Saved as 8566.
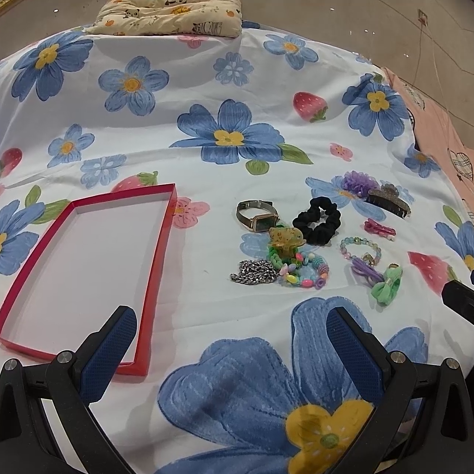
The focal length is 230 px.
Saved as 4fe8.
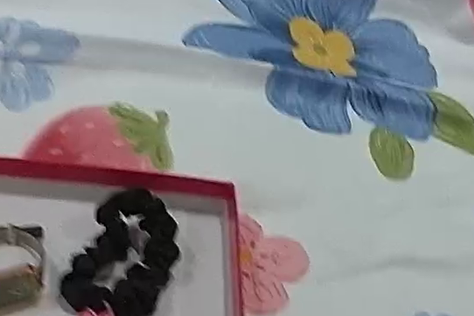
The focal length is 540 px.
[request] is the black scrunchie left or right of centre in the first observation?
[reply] Right.
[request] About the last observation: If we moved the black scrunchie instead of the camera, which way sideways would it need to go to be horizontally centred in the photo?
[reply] Right.
